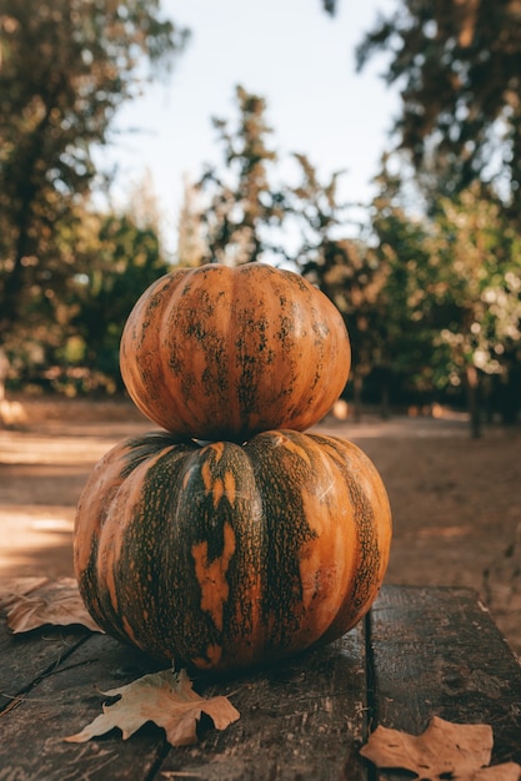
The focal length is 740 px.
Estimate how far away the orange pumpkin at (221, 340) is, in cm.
65.5
